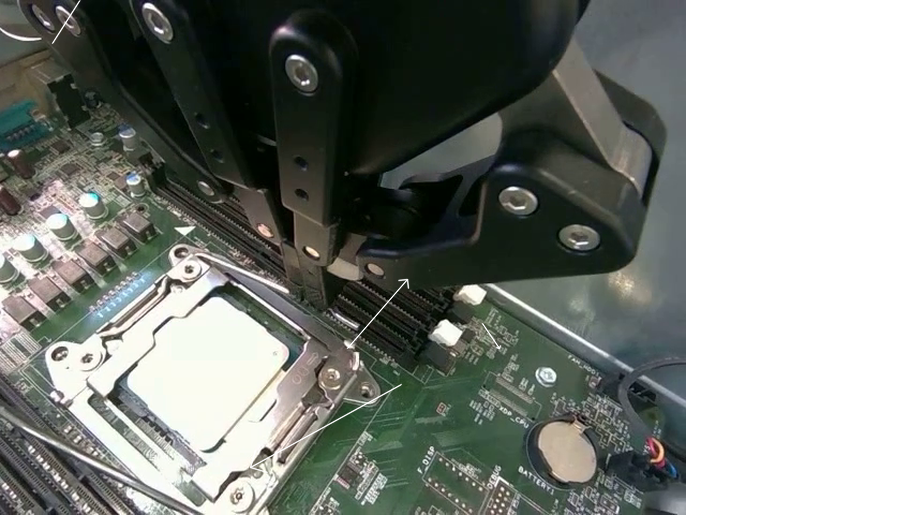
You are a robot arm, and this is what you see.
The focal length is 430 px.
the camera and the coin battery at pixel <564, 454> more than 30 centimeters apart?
Nope
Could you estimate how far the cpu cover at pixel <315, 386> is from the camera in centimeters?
14.7 centimeters
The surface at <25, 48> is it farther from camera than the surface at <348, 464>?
Yep
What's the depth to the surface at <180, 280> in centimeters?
16.4 centimeters
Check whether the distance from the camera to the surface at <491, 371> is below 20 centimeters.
Yep
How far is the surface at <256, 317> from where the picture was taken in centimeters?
16.1 centimeters
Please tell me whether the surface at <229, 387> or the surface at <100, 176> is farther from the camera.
The surface at <100, 176>
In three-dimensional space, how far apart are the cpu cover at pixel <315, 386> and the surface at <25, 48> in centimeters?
20.0 centimeters
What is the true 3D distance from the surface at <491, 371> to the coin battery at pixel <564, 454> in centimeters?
3.5 centimeters
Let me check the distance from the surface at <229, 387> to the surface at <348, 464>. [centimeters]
4.6 centimeters
